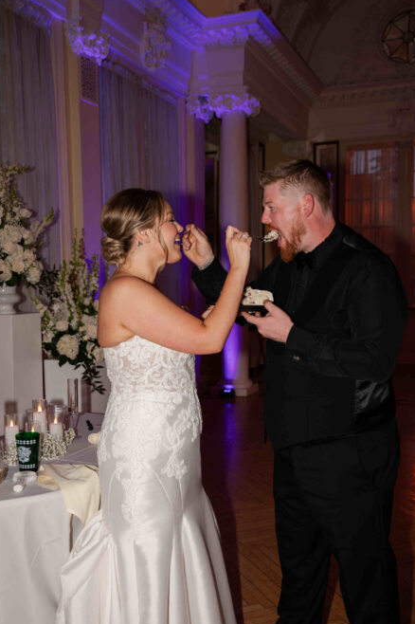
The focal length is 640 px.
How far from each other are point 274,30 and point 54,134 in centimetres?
419

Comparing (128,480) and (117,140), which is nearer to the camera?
(128,480)

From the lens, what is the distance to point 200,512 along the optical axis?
2.08 metres

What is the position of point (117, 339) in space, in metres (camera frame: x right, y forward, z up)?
(-0.28, 2.00, -0.09)

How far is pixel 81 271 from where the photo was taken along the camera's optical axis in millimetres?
4837

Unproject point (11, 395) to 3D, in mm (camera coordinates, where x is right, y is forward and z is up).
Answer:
(-1047, 3406, -449)

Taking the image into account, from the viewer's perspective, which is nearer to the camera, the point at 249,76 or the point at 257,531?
the point at 257,531

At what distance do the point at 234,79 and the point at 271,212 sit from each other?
21.8 ft

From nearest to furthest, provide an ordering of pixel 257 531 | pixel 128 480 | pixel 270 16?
pixel 128 480
pixel 257 531
pixel 270 16

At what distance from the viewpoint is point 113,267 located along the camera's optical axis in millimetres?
6897

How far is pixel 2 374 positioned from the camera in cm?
344

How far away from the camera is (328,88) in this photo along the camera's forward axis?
38.9 ft

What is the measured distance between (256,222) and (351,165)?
2283 millimetres

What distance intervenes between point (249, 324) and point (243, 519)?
2225 mm

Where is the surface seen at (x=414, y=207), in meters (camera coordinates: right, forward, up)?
(3.66, 11.57, 1.84)

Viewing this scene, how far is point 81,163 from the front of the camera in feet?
19.9

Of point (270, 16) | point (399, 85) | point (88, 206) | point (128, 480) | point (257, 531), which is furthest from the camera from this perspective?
point (399, 85)

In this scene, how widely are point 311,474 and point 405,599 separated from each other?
56.6 inches

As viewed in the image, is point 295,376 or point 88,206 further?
point 88,206

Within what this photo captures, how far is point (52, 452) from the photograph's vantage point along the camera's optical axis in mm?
2529

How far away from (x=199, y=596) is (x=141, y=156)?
6.17 meters

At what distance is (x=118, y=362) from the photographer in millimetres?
2019

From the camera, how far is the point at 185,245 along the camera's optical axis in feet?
7.86
